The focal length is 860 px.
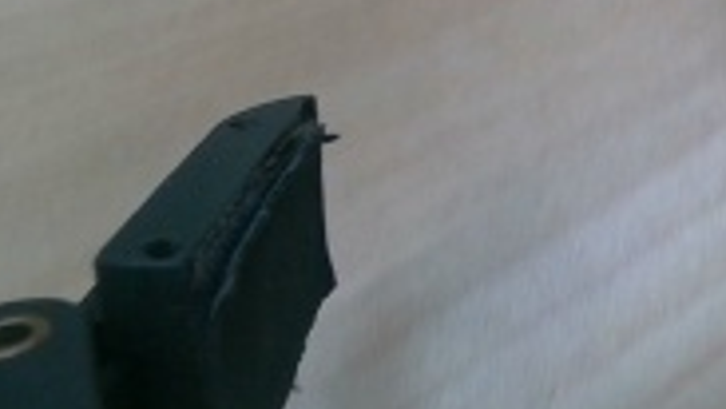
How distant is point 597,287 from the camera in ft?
0.447

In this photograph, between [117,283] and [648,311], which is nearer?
[117,283]

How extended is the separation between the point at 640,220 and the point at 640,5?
0.140 ft

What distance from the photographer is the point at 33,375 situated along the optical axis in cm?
6.7

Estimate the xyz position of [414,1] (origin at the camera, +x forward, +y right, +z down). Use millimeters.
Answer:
(159, 10, -38)

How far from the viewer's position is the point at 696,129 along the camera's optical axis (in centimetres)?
14.3

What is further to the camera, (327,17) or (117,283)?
(327,17)

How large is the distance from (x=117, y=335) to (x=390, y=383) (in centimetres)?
6.9

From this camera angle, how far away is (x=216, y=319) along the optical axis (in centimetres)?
7.3

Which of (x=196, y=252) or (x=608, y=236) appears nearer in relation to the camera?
(x=196, y=252)

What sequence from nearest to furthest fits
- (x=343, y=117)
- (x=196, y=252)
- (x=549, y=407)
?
(x=196, y=252) < (x=549, y=407) < (x=343, y=117)

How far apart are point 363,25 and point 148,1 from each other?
0.041 m

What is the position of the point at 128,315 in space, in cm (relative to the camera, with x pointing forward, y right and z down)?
(7.3, -1.8, 0.8)

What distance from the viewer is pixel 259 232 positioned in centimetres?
8.1

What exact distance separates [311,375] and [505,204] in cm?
4.1

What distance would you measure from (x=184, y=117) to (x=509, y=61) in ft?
0.191

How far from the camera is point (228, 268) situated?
7.6 centimetres

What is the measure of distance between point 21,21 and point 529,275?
104mm

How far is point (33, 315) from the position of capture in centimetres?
7.3

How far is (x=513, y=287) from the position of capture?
0.138 m

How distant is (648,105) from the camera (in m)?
0.146

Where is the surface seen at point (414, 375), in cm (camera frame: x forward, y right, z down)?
(13.5, 0.8, 2.6)

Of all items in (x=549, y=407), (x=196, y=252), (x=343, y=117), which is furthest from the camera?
(x=343, y=117)
